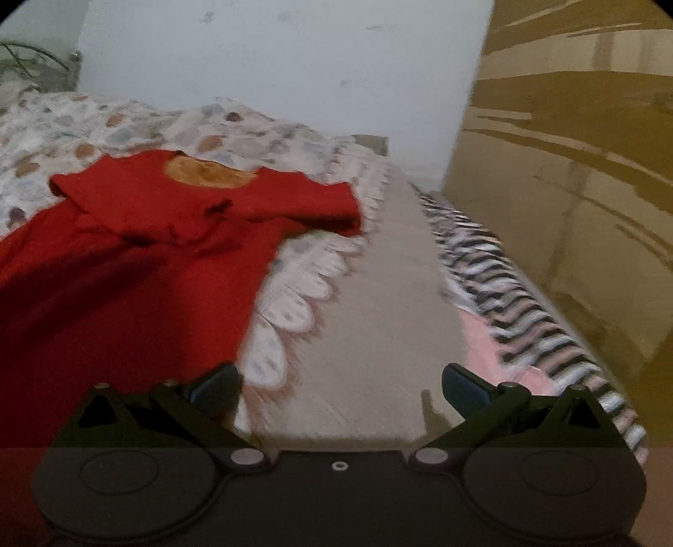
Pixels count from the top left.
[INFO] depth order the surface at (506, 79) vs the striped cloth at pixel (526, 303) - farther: The surface at (506, 79)
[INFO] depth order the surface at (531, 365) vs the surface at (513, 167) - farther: The surface at (513, 167)
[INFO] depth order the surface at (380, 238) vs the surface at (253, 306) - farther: The surface at (380, 238)
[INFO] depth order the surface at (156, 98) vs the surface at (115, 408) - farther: The surface at (156, 98)
